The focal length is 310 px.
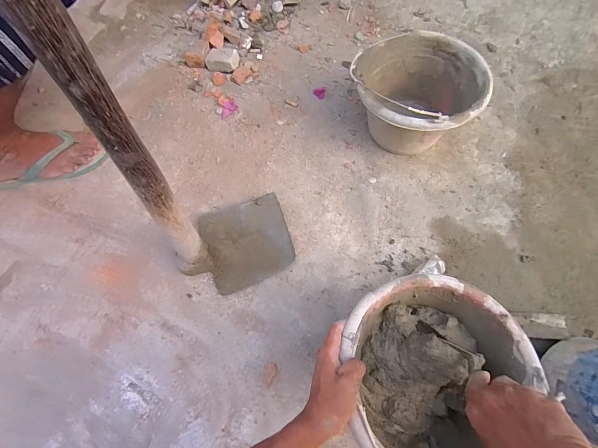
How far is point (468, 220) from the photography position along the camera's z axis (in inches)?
25.35

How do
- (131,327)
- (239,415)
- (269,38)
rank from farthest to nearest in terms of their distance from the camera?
(269,38) → (131,327) → (239,415)

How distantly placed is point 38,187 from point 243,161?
1.421 ft

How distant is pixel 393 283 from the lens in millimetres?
440

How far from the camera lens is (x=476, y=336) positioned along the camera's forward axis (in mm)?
458

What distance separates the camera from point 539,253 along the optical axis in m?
0.603

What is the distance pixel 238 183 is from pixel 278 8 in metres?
0.547

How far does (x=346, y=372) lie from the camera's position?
0.374 m

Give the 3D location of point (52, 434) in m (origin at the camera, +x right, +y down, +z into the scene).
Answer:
(-0.414, 0.353, 0.526)

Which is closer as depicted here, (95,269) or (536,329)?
(536,329)

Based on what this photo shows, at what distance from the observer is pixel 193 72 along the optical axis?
2.635 ft

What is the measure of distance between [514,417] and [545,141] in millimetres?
676

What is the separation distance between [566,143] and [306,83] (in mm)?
623

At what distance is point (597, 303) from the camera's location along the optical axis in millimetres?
562

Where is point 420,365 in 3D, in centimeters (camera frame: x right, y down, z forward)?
(16.2, 19.0, 42.0)

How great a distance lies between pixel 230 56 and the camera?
2.545ft

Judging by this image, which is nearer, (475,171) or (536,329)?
(536,329)

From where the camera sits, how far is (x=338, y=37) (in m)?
0.847

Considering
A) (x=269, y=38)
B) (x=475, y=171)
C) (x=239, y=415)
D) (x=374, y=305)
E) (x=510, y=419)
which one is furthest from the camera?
(x=269, y=38)

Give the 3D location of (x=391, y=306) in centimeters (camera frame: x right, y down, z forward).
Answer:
(13.5, 12.1, 45.9)

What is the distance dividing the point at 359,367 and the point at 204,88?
722 mm

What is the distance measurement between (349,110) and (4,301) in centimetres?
82.7

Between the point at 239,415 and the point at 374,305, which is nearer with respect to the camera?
the point at 374,305
